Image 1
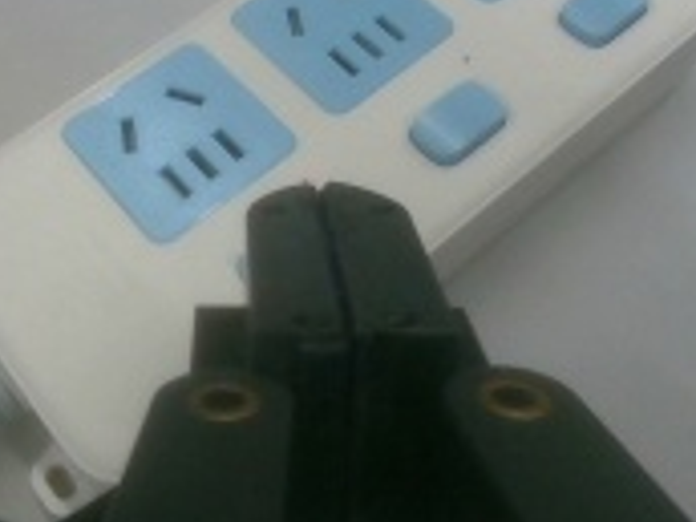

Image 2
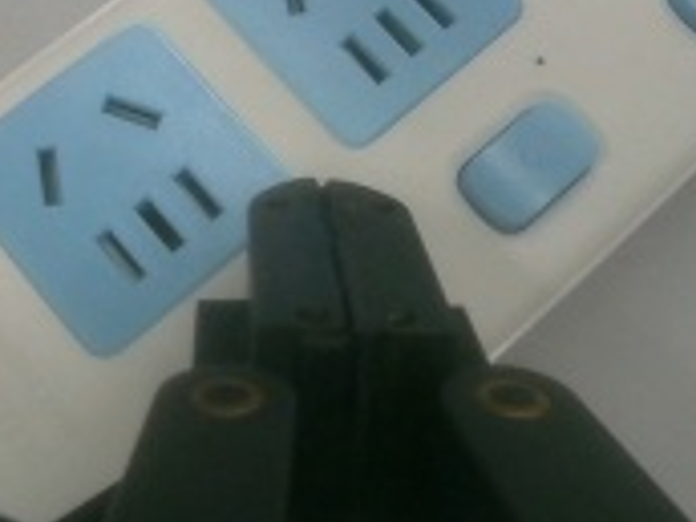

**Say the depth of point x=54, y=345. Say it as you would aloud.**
eleven centimetres

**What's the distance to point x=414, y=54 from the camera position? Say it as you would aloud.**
twelve centimetres

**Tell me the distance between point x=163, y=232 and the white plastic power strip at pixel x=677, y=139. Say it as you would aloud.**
seven centimetres

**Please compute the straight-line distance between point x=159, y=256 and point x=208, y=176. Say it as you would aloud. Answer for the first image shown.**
two centimetres

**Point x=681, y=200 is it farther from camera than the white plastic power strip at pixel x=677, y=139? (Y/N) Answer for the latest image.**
Y

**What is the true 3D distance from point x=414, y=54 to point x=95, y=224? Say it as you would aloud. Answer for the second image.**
five centimetres

